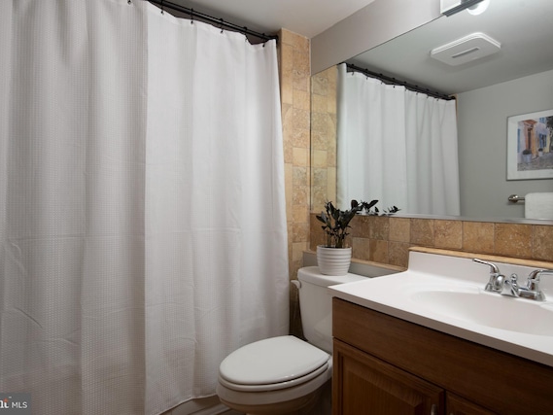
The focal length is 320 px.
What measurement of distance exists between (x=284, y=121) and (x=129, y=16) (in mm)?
912

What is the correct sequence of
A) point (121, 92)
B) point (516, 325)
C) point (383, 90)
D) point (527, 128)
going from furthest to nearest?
point (383, 90) → point (121, 92) → point (527, 128) → point (516, 325)

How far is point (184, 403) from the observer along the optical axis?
5.17 feet

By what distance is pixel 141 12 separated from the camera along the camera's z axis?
4.72ft

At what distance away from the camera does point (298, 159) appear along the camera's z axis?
1.98m

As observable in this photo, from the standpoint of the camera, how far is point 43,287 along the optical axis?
4.07 ft

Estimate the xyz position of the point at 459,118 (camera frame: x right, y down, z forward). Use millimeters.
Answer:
(761, -372, 1351)

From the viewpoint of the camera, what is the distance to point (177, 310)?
1.53 metres

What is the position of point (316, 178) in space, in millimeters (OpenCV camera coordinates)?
(247, -180, 2007)

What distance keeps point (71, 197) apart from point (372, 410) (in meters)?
1.33

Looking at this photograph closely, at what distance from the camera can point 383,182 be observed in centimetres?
169

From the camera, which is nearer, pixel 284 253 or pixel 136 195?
pixel 136 195

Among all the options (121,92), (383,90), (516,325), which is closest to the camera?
(516,325)

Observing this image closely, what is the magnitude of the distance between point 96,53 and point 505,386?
1728 millimetres

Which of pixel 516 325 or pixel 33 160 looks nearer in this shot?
pixel 516 325

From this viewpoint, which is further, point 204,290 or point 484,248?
point 204,290

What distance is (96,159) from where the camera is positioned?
52.8 inches

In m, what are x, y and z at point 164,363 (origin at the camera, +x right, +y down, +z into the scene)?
(-0.52, 0.72, 1.49)

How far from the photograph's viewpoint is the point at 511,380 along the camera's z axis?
0.70 meters

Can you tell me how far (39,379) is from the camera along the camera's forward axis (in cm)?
123

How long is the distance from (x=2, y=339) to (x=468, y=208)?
1.85m

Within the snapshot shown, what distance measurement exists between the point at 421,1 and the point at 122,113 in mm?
1421

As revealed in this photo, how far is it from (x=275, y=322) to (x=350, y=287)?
2.79ft
